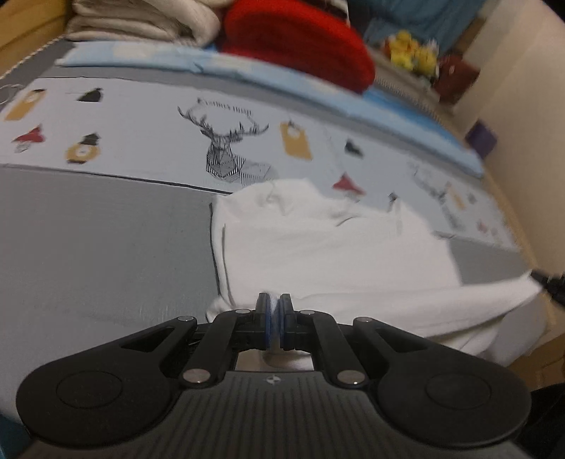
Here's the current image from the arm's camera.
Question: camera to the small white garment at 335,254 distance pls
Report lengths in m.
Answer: around 0.387 m

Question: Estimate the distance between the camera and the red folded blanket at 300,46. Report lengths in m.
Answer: around 0.698 m

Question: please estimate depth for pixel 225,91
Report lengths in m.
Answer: around 0.564 m

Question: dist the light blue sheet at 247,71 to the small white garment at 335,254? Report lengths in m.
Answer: around 0.576 m

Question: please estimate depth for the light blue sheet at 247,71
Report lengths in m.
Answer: around 0.640 m

